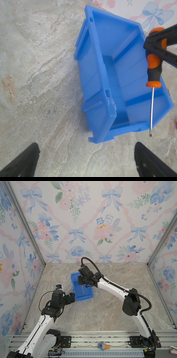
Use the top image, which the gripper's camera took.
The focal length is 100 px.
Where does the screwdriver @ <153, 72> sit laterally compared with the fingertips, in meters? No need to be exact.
Right by 0.11 meters
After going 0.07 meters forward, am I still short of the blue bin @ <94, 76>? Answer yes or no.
Yes
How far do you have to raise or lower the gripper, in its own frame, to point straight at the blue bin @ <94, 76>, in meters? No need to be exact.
Up by 0.03 meters
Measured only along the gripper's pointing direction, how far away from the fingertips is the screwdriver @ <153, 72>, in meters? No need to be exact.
Approximately 0.09 meters
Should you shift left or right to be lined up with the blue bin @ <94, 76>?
Right
